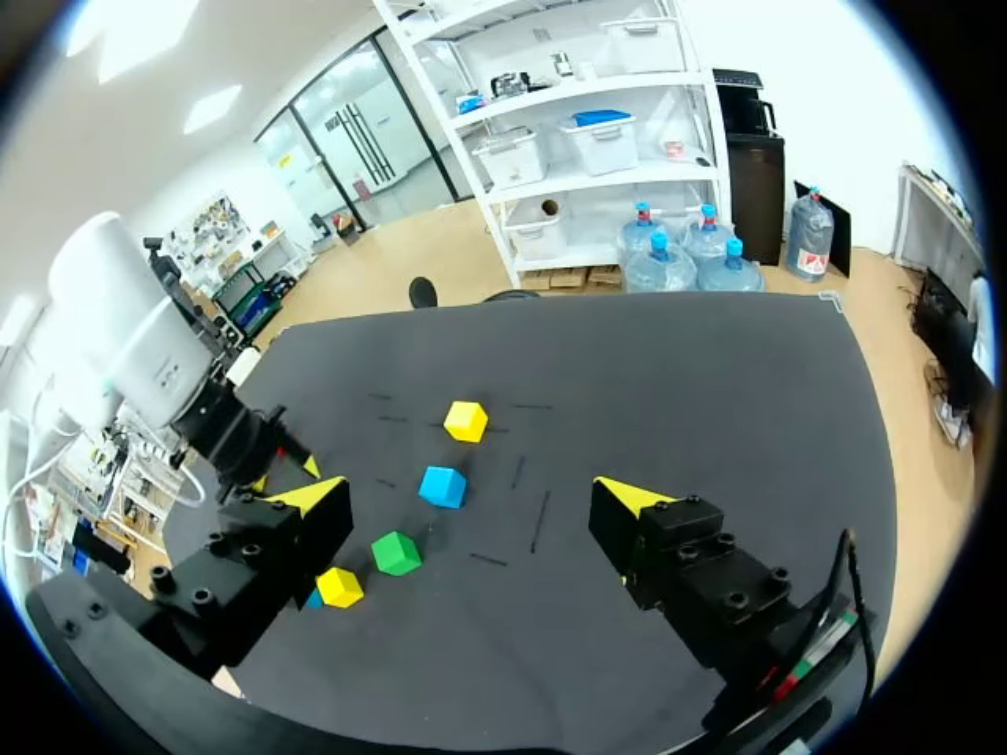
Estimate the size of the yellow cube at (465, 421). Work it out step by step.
Actual span ≈ 4.1 cm
Edge pixels: (459, 439), (473, 402)
Span in the image = √((473 − 459)² + (439 − 402)²) = 40 px
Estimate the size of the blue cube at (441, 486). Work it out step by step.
Actual span ≈ 3.9 cm
Edge pixels: (421, 481), (462, 492)
Span in the image = √((462 − 421)² + (492 − 481)²) = 42 px
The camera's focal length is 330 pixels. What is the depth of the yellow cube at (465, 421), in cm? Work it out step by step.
Depth = focal length × actual span ÷ span in the image = 330 × 4.1 ÷ 40 = 33.8 cm
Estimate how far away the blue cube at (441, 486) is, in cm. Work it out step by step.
Depth = focal length × actual span ÷ span in the image = 330 × 3.9 ÷ 42 = 30.6 cm
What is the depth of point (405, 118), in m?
2.681
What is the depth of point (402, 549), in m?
0.253
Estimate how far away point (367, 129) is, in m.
2.859
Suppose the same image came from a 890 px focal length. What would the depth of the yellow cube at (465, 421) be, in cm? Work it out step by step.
Depth = focal length × actual span ÷ span in the image = 890 × 4.1 ÷ 40 = 91.2 cm
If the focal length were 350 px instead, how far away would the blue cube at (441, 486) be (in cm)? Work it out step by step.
Depth = focal length × actual span ÷ span in the image = 350 × 3.9 ÷ 42 = 32.5 cm
